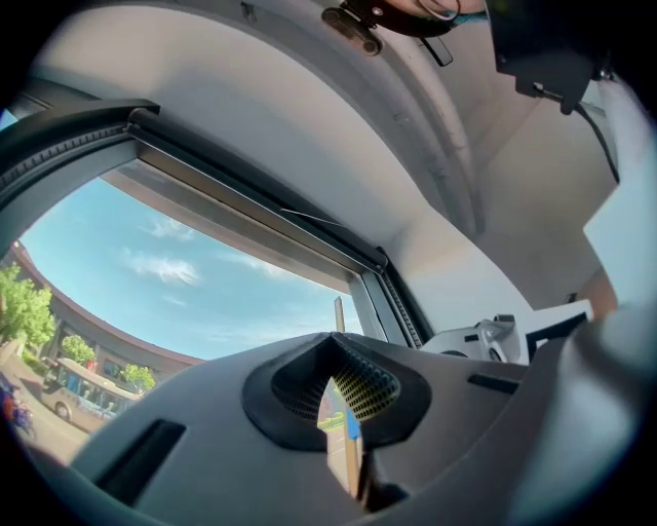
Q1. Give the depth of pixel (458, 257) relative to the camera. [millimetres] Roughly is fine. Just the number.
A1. 373

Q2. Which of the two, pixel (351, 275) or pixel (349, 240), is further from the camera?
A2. pixel (351, 275)

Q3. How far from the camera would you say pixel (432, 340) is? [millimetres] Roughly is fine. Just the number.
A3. 138

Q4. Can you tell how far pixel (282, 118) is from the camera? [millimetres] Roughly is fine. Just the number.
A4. 284

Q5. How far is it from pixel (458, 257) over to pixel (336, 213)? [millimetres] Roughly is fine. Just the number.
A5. 402

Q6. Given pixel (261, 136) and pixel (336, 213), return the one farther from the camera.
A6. pixel (336, 213)

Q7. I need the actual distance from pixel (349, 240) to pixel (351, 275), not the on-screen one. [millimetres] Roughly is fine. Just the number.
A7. 159

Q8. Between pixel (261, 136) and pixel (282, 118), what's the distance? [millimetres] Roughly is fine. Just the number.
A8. 67

